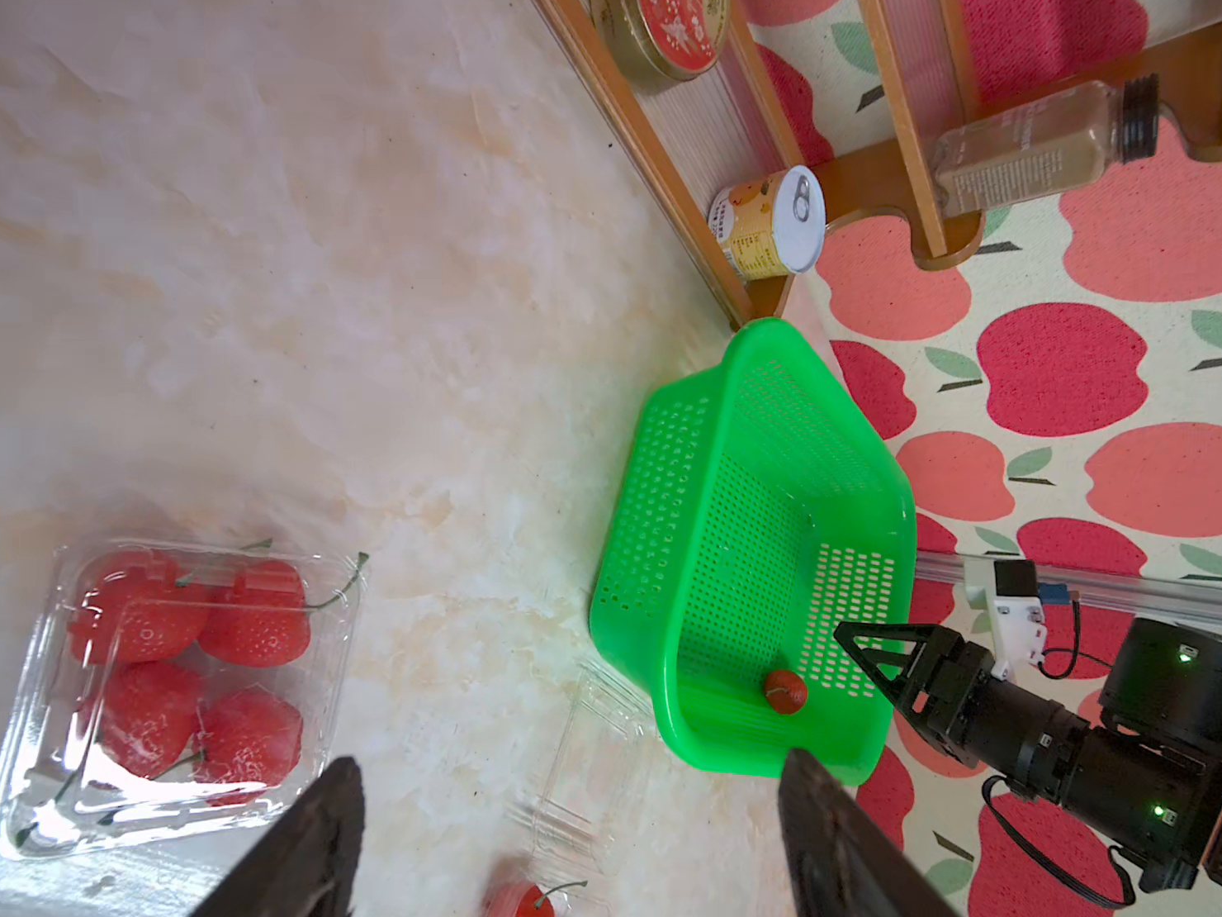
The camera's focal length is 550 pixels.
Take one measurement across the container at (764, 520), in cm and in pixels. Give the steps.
True size ≈ 26.4 cm
Edges: (722, 771), (797, 332)
Size in pixels = sqrt((797 - 722)^2 + (771 - 332)^2) = 445 px
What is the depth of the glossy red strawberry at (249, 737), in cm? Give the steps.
True size ≈ 4.4 cm
Edges: (243, 802), (254, 687)
Size in pixels = sqrt((254 - 243)^2 + (802 - 687)^2) = 116 px
Depth = focal length * true size / size in pixels = 550 * 4.4 / 116 = 20.9 cm
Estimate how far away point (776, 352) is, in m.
0.37
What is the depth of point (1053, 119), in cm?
33.3
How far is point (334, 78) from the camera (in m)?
0.26
